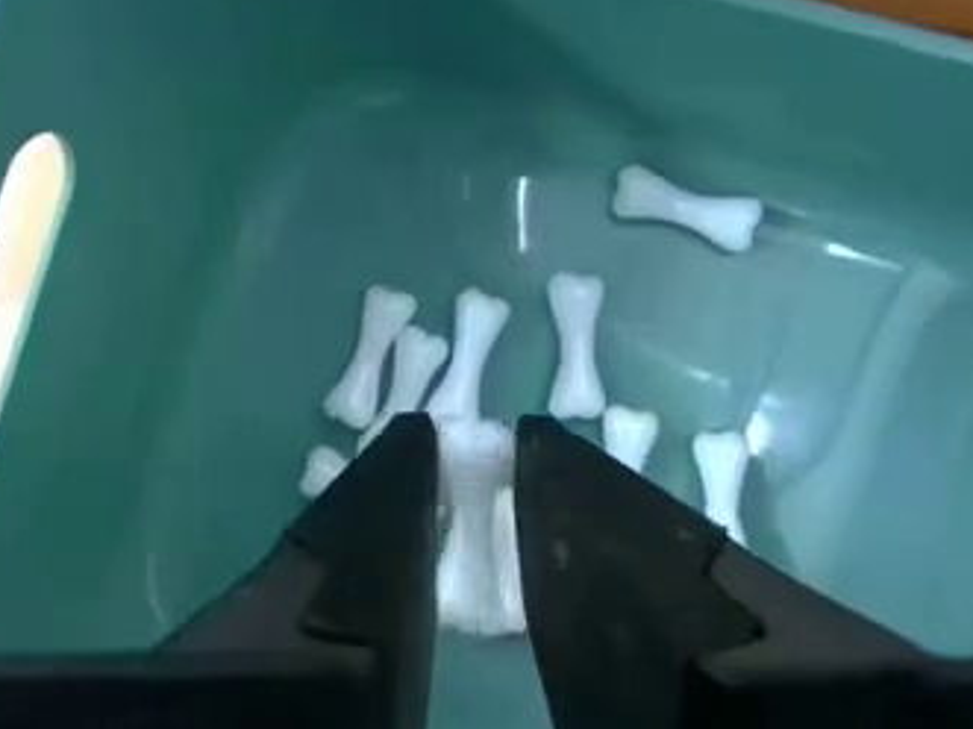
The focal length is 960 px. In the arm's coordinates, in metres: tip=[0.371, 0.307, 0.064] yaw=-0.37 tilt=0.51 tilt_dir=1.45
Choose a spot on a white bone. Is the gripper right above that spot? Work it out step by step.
White bone: at (468, 474)
Going straight down, the gripper lands at: (494, 448)
Gap right in the picture ≈ -0.005 m
Gap up in the picture ≈ -0.005 m
Picture right, in the arm's axes = (cos(yaw), sin(yaw)) = (cos(-0.37), sin(-0.37)) = (0.932, -0.362)
Picture up, in the arm's axes = (-sin(yaw), cos(yaw)) = (0.362, 0.932)
Move = gap right · picture right + gap up · picture up = -0.005 · (0.932, -0.362) + (-0.005) · (0.362, 0.932) = (-0.006, -0.003) m
New position = tip + move = (0.371, 0.307) + (-0.006, -0.003) = (0.365, 0.304) m
Distance to move = √((-0.006)² + (-0.003)²) = 0.007 m
Lined up (within 0.02 m)? 0.007 < 0.02, so yes
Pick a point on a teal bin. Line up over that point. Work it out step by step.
Teal bin: at (177, 104)
Going straight down, the gripper lands at: (494, 448)
Gap right in the picture ≈ -0.044 m
Gap up in the picture ≈ 0.049 m
Picture right, in the arm's axes = (cos(yaw), sin(yaw)) = (cos(-0.37), sin(-0.37)) = (0.932, -0.362)
Picture up, in the arm's axes = (-sin(yaw), cos(yaw)) = (0.362, 0.932)
Move = gap right · picture right + gap up · picture up = -0.044 · (0.932, -0.362) + 0.049 · (0.362, 0.932) = (-0.023, 0.062) m
New position = tip + move = (0.371, 0.307) + (-0.023, 0.062) = (0.348, 0.369) m
Distance to move = √((-0.023)² + 0.062²) = 0.066 m
Lined up before moving (within 0.02 m)? 0.066 ≥ 0.02, so no
